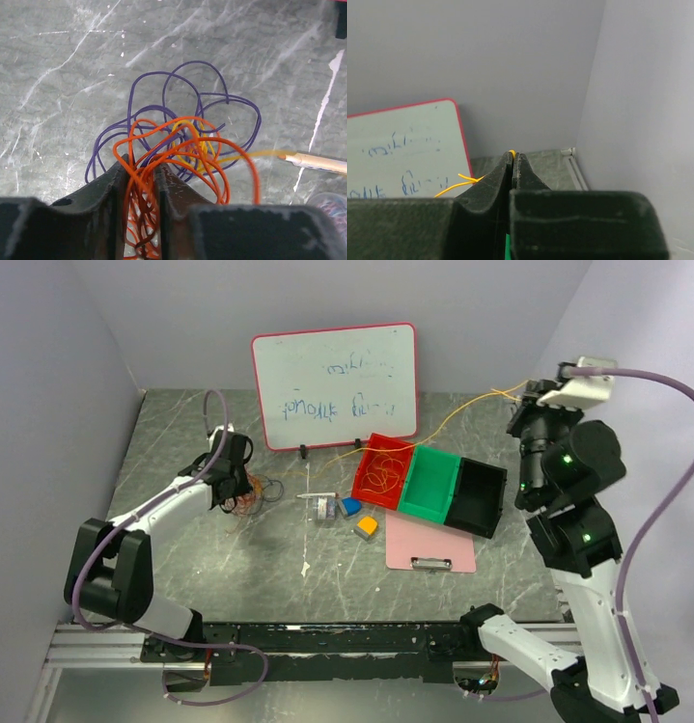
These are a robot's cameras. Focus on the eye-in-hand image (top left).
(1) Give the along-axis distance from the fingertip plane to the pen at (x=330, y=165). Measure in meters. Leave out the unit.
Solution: 0.038
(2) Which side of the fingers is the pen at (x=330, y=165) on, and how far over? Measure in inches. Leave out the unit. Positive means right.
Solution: 7.1
